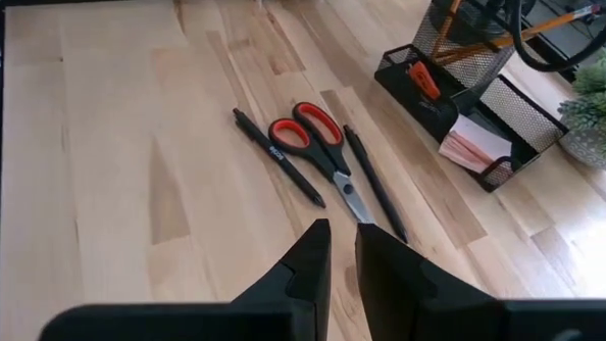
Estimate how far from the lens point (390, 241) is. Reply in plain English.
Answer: Looks like 8.6 cm.
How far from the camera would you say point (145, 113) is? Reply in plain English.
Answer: Looks like 34.4 cm.
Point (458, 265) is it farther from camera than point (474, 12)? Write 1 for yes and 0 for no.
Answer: 0
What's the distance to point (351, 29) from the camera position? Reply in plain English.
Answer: Approximately 48.6 cm.
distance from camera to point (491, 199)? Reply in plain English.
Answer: Around 34.9 cm.
